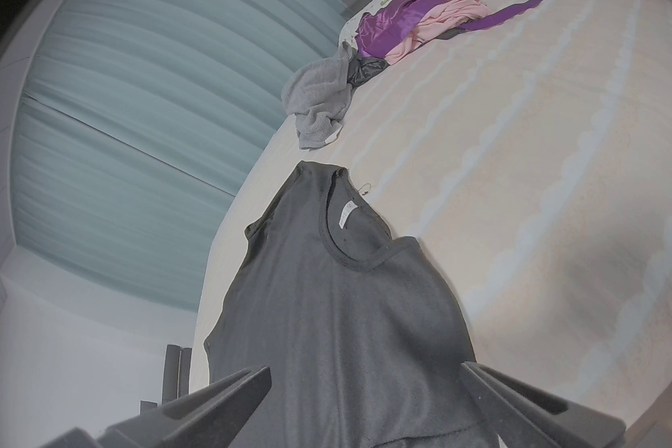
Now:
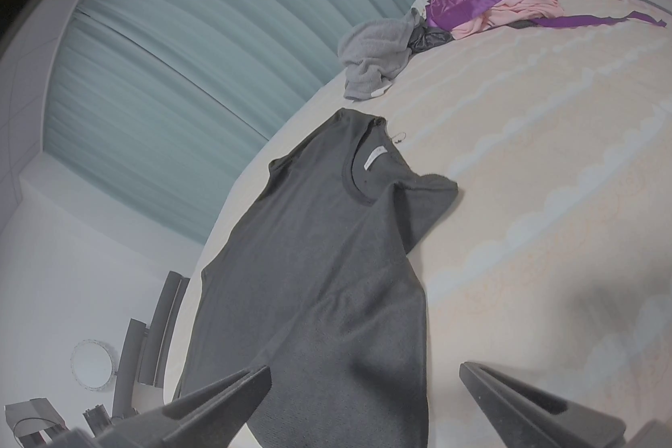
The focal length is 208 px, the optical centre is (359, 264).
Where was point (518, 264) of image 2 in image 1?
[504, 302]
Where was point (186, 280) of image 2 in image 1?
[186, 350]
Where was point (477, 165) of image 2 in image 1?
[446, 208]
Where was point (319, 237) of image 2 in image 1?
[316, 303]
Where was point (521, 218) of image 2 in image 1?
[497, 257]
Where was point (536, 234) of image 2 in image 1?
[514, 271]
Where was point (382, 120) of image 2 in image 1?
[344, 170]
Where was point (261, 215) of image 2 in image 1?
[250, 282]
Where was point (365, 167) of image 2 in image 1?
[341, 225]
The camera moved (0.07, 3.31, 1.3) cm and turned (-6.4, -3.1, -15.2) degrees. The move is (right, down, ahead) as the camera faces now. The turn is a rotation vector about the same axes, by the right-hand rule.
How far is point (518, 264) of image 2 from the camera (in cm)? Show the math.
Same point in image 1: (504, 302)
Lens distortion: too large to triangulate
Depth by eye ≈ 9.2 cm
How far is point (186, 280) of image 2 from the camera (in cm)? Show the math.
Same point in image 1: (186, 350)
Lens distortion: too large to triangulate
Depth by eye ≈ 186.6 cm
